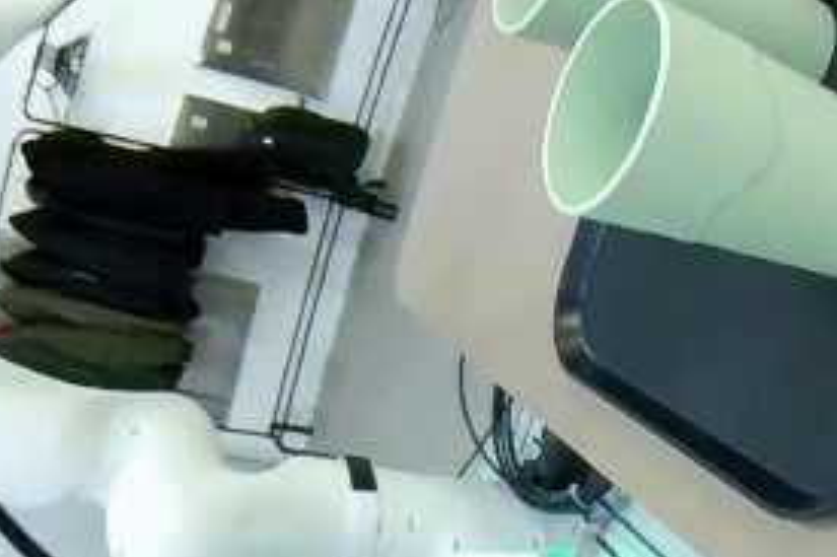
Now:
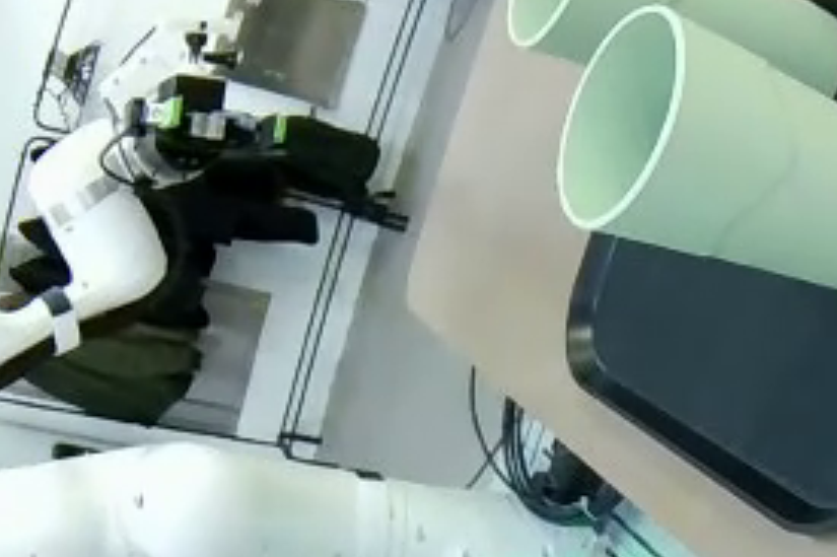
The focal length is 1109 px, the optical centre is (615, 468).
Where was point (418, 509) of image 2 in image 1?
[408, 498]
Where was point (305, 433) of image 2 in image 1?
[297, 424]
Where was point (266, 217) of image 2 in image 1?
[255, 207]
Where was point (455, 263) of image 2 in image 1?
[443, 251]
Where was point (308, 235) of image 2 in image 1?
[298, 226]
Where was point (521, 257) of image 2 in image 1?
[510, 244]
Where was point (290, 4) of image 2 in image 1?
out of view
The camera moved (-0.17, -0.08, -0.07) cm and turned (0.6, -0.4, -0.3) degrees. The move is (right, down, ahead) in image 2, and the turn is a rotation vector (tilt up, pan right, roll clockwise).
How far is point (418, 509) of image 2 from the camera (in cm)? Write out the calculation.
Match in image 1: (408, 498)
Lens distortion: small
With the camera's turn undone = (408, 498) rotated by (-0.6, 0.4, 0.3) degrees = (416, 509)
Disparity in x = 416 − 418 = -2 px, too small to triangulate
Estimated depth ≈ 87.9 cm
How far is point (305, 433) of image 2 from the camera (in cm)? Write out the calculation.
Match in image 1: (297, 424)
Lens distortion: too large to triangulate
Estimated depth ≈ 353.1 cm
